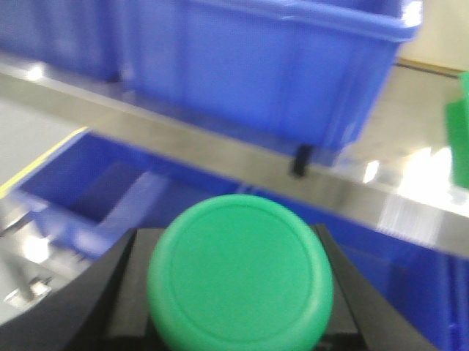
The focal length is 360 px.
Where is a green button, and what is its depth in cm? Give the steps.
Pixel: (240, 272)
Endpoints: (148, 272), (331, 272)
Apparent size = 331 - 148 = 183 px
True size ≈ 4.2 cm
Depth = focal length × true size / apparent size = 360 × 4.2 / 183 = 8.3 cm
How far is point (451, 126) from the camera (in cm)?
52.2
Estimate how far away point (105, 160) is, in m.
1.093
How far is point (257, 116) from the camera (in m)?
0.438
